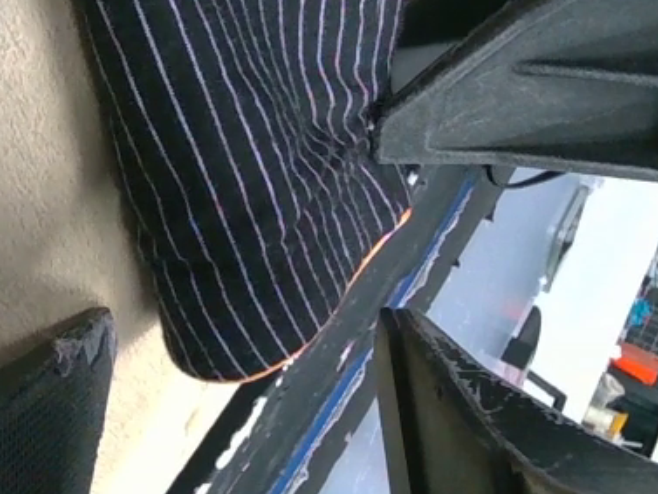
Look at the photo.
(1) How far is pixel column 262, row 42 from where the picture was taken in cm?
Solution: It's roughly 12.6 cm from the lens.
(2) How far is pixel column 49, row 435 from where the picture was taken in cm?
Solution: It's roughly 10.6 cm from the lens.
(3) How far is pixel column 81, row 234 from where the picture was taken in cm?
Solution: It's roughly 13.2 cm from the lens.
